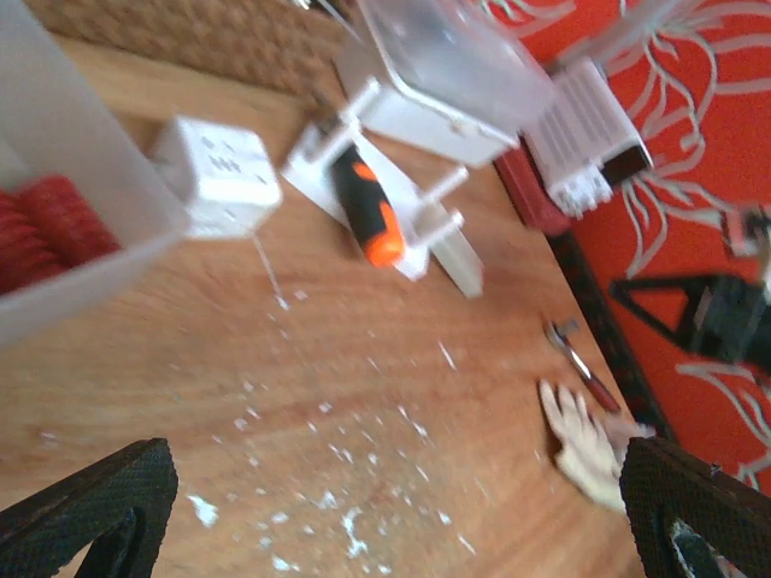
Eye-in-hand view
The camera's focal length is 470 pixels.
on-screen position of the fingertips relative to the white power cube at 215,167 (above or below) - below
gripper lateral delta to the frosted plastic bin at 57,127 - left by 171 millimetres
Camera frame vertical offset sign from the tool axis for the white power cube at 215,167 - up
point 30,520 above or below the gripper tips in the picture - below
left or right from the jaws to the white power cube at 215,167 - left
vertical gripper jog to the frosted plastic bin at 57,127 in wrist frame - up by 47 millimetres
